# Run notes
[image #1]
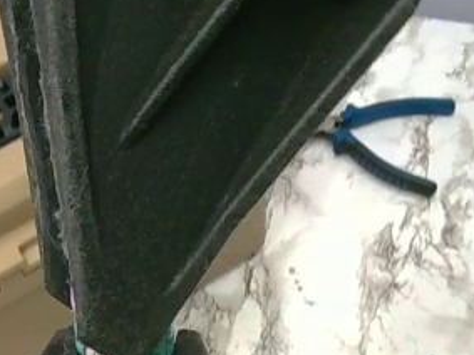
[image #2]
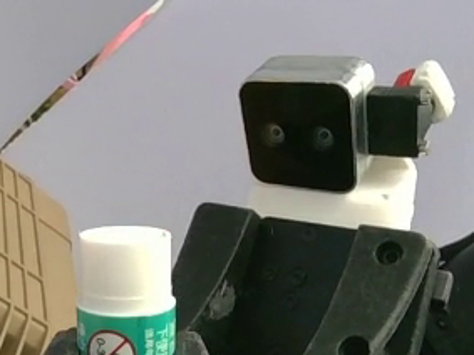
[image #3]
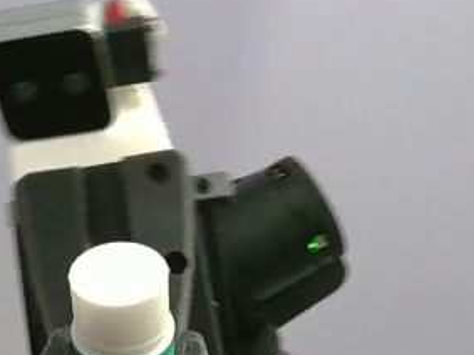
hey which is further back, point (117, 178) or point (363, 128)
point (363, 128)
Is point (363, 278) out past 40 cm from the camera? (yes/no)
yes
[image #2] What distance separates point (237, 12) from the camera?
90.5 cm
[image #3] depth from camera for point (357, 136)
77.4 cm
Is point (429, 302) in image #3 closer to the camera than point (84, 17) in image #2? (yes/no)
yes
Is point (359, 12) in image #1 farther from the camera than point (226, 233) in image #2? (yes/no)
no
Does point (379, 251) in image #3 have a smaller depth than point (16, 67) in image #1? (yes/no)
no
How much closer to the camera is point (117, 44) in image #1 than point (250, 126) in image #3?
68.2 cm
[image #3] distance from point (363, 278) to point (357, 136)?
16.3 cm
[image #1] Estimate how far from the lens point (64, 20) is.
9.8 cm
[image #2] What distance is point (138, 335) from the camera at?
11.7 cm
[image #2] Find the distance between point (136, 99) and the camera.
93.9 cm
